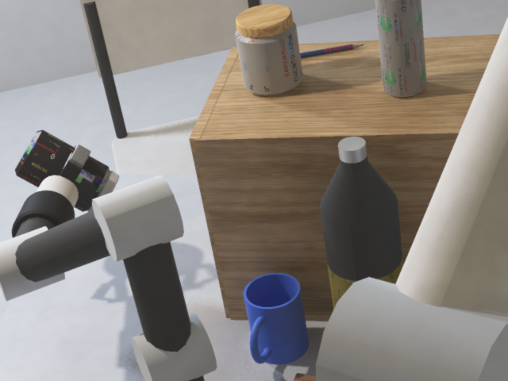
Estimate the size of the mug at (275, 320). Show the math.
Actual span ≈ 11.4 cm
Edge pixels: (270, 273), (281, 363)
Span in the image = √((281 - 270)² + (363 - 273)²) = 91 px
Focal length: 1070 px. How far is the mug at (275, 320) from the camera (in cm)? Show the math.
Distance from the camera = focal length · actual span / span in the image = 1070 · 11.4 / 91 = 134.0 cm
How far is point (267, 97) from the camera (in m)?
1.345
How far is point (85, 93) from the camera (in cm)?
395.0
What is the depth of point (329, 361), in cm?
67.1
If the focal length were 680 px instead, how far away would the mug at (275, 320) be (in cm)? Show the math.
Distance from the camera = focal length · actual span / span in the image = 680 · 11.4 / 91 = 85.2 cm
